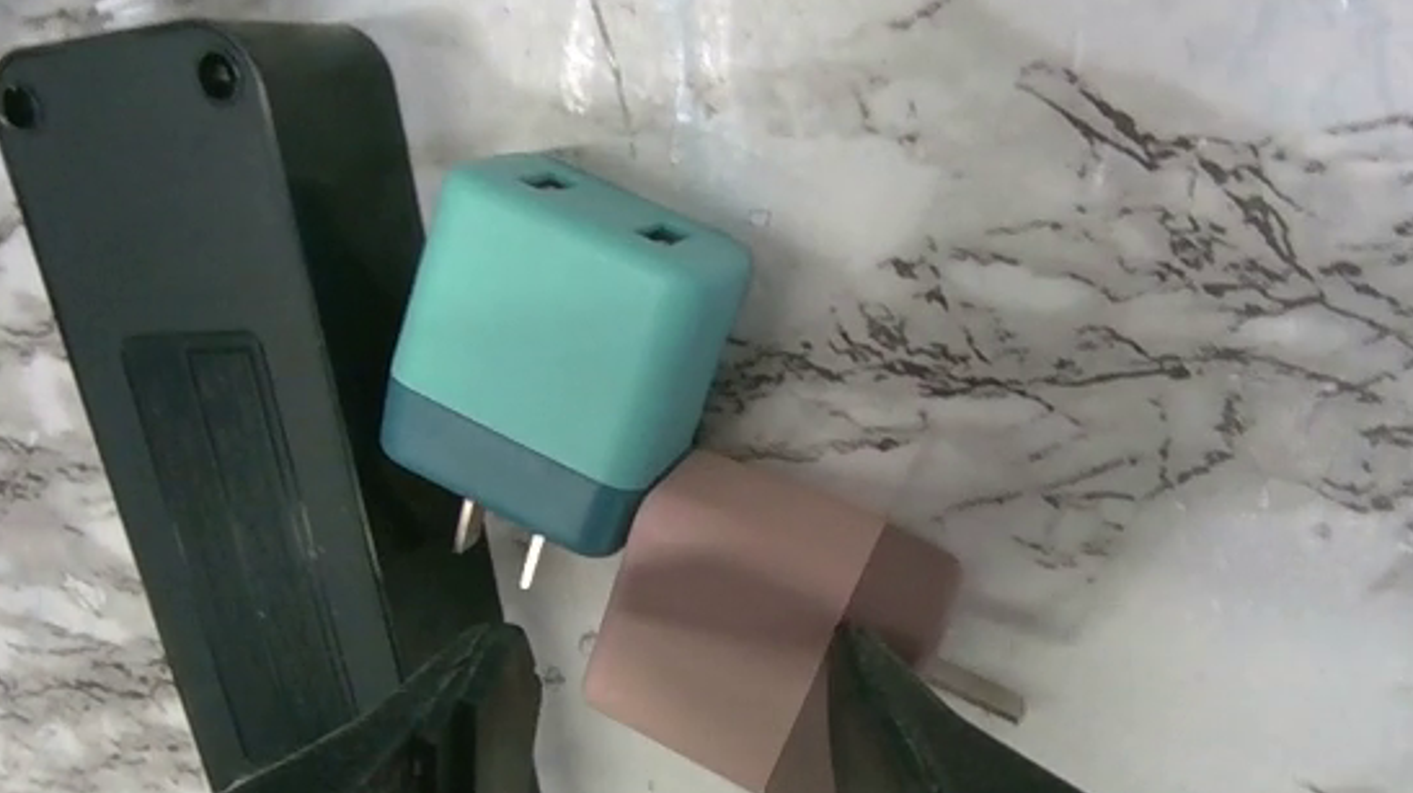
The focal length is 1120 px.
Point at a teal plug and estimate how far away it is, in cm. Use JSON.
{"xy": [577, 288], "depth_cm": 14.6}
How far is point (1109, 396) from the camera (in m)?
0.155
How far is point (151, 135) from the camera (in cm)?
15.2
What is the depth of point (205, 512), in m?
0.175
